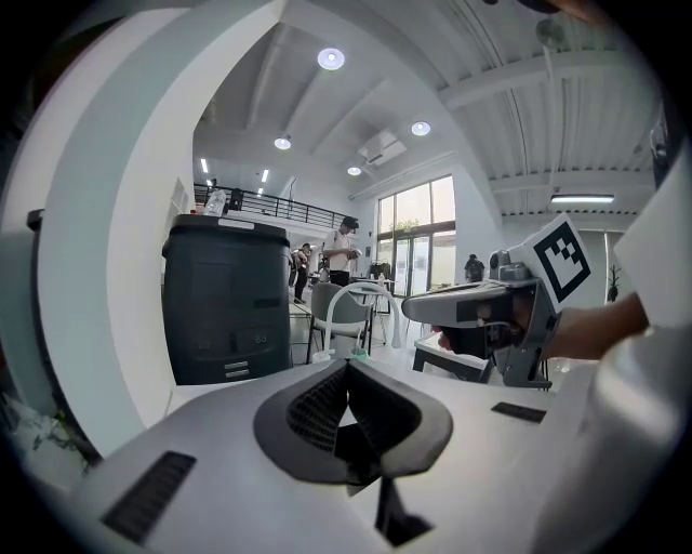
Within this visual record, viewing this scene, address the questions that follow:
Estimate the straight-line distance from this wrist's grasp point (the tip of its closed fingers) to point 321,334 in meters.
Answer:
1.491

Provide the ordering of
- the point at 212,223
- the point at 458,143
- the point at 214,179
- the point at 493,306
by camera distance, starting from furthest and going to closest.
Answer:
the point at 214,179, the point at 458,143, the point at 212,223, the point at 493,306

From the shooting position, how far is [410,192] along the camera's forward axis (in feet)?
17.479

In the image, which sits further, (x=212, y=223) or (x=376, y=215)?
(x=376, y=215)

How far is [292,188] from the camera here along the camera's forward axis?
5.383 meters

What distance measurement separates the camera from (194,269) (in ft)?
1.513

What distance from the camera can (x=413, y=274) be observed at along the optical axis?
536.8 centimetres

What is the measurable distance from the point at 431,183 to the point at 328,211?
3.938m

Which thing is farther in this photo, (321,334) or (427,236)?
(427,236)

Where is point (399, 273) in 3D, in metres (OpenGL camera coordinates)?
(2.058, 0.205, -5.837)

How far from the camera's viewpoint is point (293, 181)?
541.0 cm

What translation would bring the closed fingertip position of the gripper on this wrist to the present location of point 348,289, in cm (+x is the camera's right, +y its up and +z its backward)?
(0.6, 2.3, -34.8)

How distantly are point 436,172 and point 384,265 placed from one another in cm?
362.4

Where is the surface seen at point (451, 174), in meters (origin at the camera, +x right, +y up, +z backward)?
(3.189, 3.086, -3.840)

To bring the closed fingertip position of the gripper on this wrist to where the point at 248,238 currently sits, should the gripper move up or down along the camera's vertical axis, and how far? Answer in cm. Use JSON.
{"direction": "up", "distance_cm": 21.1}

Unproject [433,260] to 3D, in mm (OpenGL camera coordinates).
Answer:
(2832, 589, -4787)

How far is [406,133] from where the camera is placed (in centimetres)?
359.7

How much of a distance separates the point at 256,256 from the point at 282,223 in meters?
5.421

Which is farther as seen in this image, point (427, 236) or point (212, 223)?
point (427, 236)

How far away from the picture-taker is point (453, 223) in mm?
4179

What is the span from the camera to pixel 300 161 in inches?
202.42

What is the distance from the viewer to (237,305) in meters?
0.564

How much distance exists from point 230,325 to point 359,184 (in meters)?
7.194

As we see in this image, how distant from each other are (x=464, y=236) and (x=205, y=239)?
16.031ft

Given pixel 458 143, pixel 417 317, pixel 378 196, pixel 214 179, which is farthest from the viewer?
pixel 378 196

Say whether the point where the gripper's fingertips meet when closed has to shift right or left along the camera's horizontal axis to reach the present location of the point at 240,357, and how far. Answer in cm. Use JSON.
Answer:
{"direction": "left", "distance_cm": 43.1}

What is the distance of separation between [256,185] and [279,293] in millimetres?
6292
